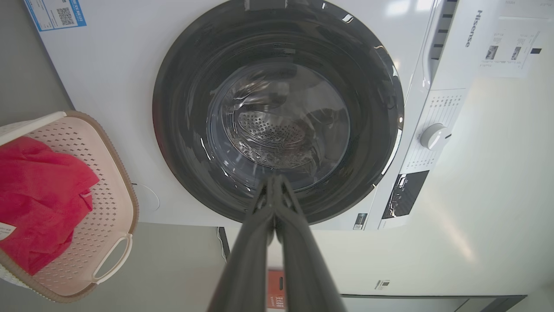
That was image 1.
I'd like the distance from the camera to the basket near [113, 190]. 45.3 cm
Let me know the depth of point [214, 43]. 33.7 cm
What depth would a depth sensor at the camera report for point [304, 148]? 47.4 cm
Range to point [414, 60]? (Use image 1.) 34.9 cm
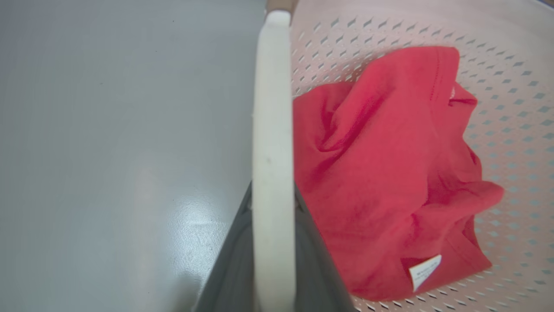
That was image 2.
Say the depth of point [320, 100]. 15.2 cm
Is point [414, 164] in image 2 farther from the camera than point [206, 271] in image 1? No
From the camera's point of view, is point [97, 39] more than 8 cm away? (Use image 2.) Yes
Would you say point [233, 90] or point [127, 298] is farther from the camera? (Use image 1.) Point [127, 298]
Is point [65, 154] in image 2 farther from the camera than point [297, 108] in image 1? No
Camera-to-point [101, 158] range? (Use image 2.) 17.5 cm
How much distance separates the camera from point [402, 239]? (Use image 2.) 13.5 cm
